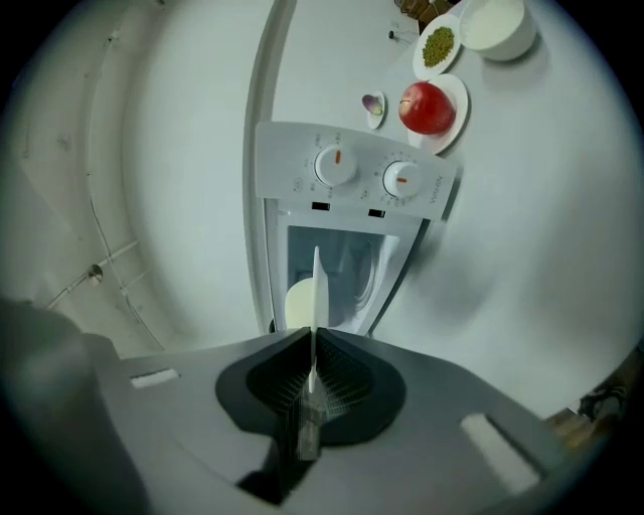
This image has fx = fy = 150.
(1) Which sits further from the lens, point (x=394, y=268) or point (x=257, y=275)? Tell me briefly.
Solution: It's point (x=257, y=275).
(2) I'd like the distance from the camera to point (x=403, y=314). I need it in centimeters. Tell me briefly.
Solution: Its depth is about 26.9 cm.
(3) Find the distance between point (x=226, y=250) and the camera. I need it in centimeters. Tell me briefly.
Solution: It's about 126.9 cm away.
(4) Judging from the image, how far is point (x=394, y=268) from point (x=403, y=314), in centimeters? Tell me briefly.
Solution: About 9.8 cm.
(5) What depth would a depth sensor at the camera report for point (x=458, y=205), in centimeters? Tell me briefly.
Solution: About 16.1 cm from the camera.
(6) Between point (x=239, y=166) and point (x=374, y=329), which is at greater depth? Tell me briefly.
Solution: Point (x=239, y=166) is deeper.
